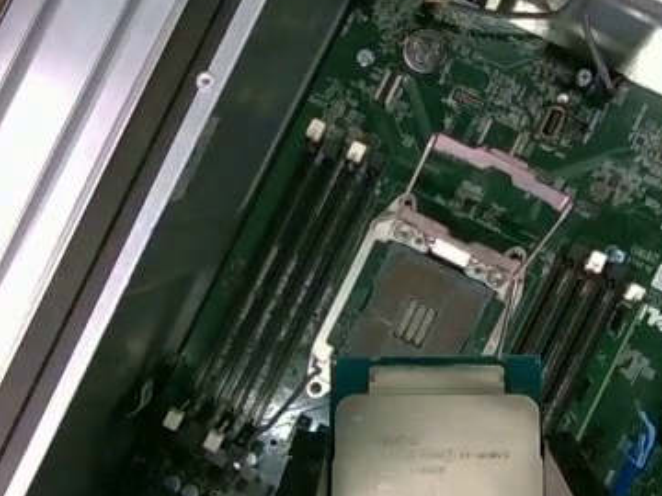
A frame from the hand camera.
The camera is 351 mm above the tabletop.
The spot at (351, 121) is 17 mm above the tabletop.
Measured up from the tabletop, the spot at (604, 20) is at 0 mm.
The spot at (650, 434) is 28 mm above the tabletop.
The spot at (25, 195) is 0 mm above the tabletop.
